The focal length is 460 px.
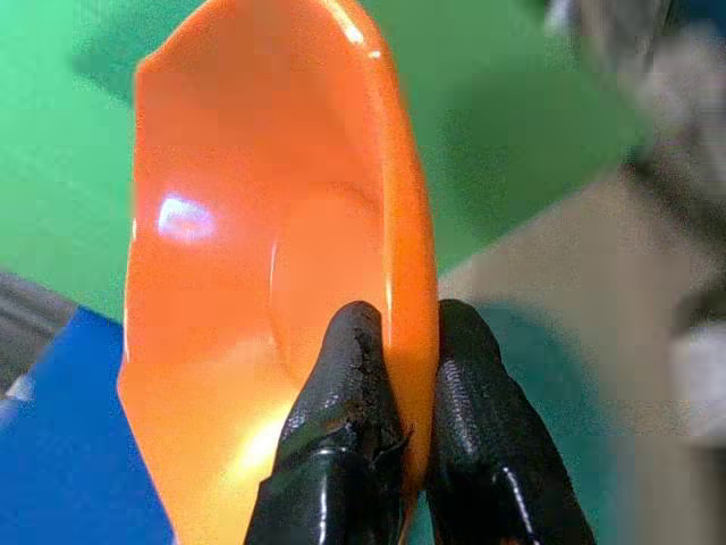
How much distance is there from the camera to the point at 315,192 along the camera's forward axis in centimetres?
17.7

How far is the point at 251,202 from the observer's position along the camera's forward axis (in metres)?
0.204

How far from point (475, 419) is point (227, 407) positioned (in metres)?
0.161

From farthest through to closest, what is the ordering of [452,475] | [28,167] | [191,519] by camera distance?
[28,167], [191,519], [452,475]

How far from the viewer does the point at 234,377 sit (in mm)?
205

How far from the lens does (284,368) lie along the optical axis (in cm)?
19.9

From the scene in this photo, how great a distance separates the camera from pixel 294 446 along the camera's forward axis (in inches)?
2.44

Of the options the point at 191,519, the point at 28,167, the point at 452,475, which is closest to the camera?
the point at 452,475

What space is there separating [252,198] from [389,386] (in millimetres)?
151

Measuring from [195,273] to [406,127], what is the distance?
0.562ft

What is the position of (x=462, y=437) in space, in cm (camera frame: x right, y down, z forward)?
(1.3, 2.3, 6.1)

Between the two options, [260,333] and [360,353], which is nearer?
[360,353]

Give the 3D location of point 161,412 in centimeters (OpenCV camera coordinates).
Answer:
(-9.0, 6.6, 20.6)

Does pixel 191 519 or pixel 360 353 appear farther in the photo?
pixel 191 519

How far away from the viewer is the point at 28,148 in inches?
16.41

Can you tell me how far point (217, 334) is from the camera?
0.707 ft

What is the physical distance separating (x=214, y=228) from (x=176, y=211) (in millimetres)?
25

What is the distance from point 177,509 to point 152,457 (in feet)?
0.087

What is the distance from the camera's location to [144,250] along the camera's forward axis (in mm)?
231

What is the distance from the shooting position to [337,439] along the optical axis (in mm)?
60

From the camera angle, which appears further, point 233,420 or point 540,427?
point 233,420

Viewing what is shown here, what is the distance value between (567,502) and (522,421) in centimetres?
1.1

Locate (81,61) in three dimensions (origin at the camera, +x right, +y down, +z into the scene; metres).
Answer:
(-0.203, -0.148, 0.331)
